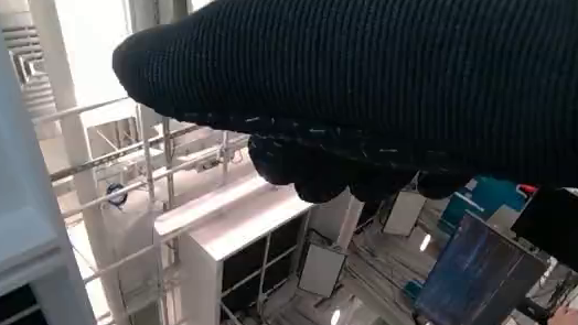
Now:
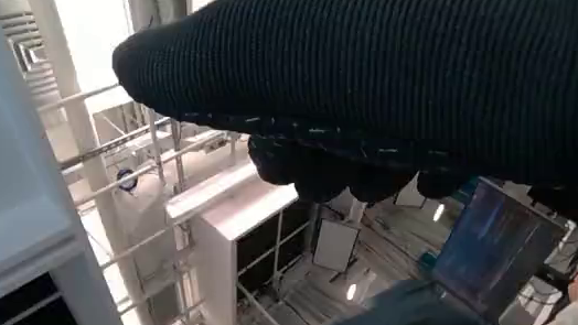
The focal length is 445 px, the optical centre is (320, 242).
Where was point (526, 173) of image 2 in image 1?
on the gripper
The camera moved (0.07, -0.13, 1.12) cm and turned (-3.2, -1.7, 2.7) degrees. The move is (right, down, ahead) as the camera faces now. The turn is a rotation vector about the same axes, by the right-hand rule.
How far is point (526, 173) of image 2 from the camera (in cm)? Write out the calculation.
In image 1: it moves with the camera, so can't triangulate
Depth by eye ≈ 7.8 cm
